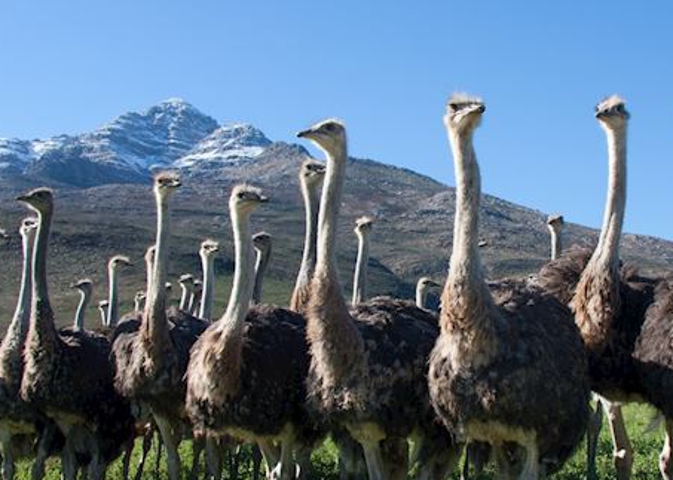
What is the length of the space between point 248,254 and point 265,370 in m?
1.02

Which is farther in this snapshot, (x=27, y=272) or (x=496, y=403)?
(x=27, y=272)

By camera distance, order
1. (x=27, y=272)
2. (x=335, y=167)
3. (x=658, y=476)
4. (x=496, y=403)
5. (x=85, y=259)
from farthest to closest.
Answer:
(x=85, y=259), (x=27, y=272), (x=658, y=476), (x=335, y=167), (x=496, y=403)

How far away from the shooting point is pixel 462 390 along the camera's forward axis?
675 centimetres

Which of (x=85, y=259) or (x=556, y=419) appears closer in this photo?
(x=556, y=419)

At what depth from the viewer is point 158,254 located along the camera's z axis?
9990mm

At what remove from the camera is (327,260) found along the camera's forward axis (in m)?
7.88

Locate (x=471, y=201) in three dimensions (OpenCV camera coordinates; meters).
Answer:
(0.93, -0.27, 7.23)

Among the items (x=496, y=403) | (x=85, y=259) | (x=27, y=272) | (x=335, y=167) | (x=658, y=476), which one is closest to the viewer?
(x=496, y=403)

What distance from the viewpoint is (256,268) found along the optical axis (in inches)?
508

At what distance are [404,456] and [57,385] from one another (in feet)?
11.3

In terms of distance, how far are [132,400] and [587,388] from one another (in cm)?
432

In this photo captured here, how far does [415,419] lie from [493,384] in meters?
1.11

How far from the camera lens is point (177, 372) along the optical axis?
9.38m

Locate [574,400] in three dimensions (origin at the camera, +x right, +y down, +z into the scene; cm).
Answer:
(157, 106, 689)

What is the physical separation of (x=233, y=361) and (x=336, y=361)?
103cm

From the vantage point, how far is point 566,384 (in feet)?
22.5

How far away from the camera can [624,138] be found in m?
8.26

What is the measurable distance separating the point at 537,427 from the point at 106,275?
207 ft

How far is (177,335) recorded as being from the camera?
988cm

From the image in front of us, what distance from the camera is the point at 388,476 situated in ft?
27.3

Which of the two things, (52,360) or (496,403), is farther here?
(52,360)

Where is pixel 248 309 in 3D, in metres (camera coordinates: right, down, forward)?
(-0.73, 0.59, 8.96)
